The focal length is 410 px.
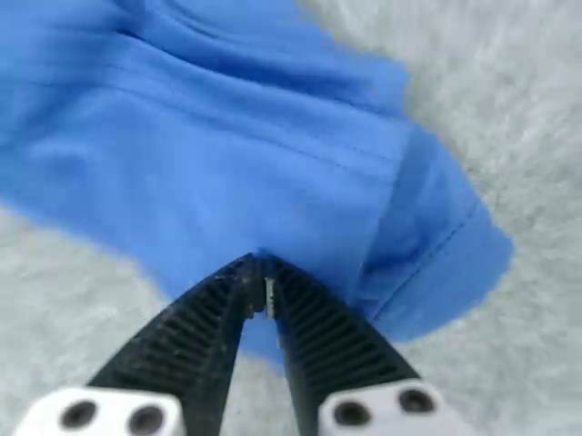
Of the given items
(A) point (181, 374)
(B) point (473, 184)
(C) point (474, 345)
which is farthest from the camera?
(C) point (474, 345)

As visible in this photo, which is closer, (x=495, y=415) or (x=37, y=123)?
(x=37, y=123)

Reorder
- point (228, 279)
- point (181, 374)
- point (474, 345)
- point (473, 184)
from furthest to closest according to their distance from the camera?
1. point (474, 345)
2. point (473, 184)
3. point (228, 279)
4. point (181, 374)

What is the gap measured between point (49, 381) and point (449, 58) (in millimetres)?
211

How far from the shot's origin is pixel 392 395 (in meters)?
0.077

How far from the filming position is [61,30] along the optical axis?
4.81 inches

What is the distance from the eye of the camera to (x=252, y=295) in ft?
0.405

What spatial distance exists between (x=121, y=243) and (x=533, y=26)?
0.153 m

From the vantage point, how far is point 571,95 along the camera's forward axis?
13.2 centimetres

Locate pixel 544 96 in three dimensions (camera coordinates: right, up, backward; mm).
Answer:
(82, 37, -132)

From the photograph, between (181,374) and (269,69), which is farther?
(269,69)

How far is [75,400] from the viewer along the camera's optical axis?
75mm

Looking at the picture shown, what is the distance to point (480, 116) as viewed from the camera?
0.135 m

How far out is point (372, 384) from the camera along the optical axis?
83mm

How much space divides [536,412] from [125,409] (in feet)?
0.638

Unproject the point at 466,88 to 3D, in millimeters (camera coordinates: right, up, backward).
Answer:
(57, 40, -131)

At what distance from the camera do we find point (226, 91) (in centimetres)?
12.8

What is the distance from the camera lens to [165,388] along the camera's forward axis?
82mm

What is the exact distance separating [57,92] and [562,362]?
0.221 m

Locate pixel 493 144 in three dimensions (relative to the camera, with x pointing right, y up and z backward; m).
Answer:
(0.069, 0.023, -0.139)

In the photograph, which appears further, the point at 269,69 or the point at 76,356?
the point at 76,356

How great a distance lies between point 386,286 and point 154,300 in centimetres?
9.2
